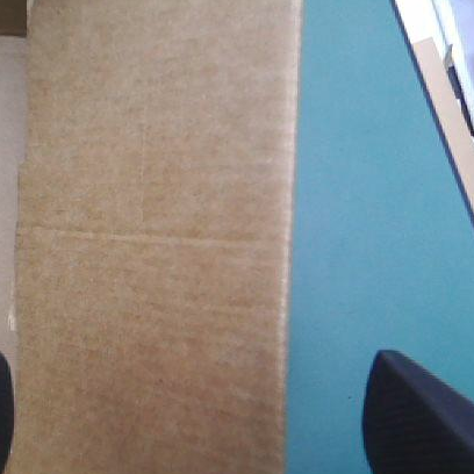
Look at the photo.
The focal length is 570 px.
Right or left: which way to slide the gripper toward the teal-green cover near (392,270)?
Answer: Aligning the TCP with the teal-green cover near (392,270) requires a shift to the right.
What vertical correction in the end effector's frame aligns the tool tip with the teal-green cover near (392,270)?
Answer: In the gripper's frame, the vertical correction needed to align with the teal-green cover near (392,270) is 1.2 inches down.
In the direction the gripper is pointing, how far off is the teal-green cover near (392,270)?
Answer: Along where the gripper points, the separation between its tips and the teal-green cover near (392,270) is 5.3 inches.
